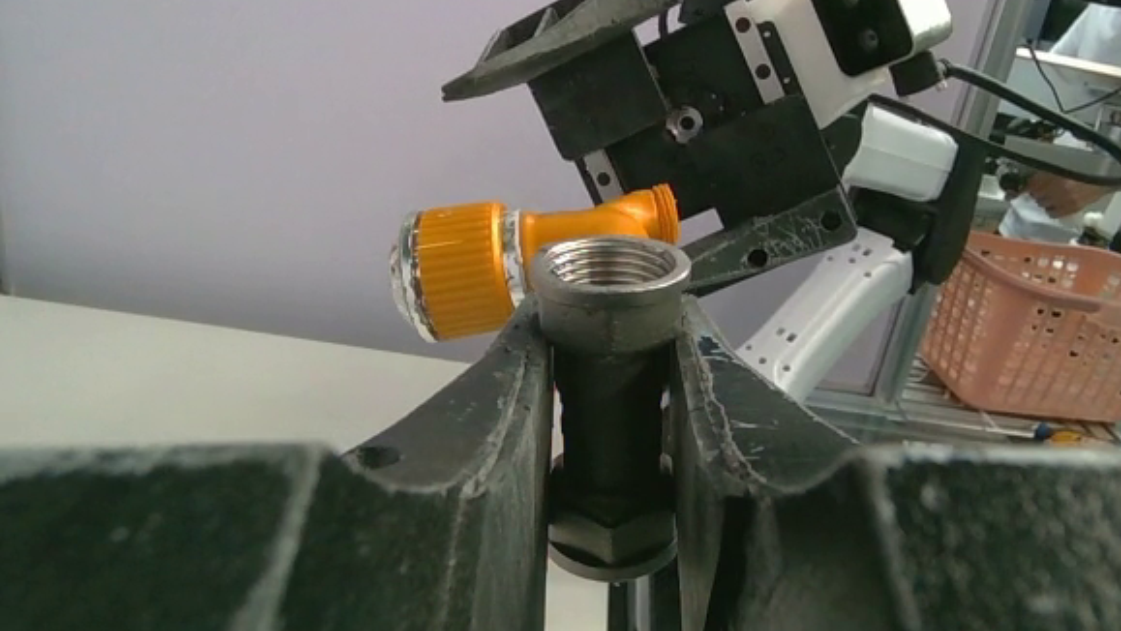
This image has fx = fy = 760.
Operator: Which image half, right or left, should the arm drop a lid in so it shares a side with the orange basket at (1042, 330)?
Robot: right
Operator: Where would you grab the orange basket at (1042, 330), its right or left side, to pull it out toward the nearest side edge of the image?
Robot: right
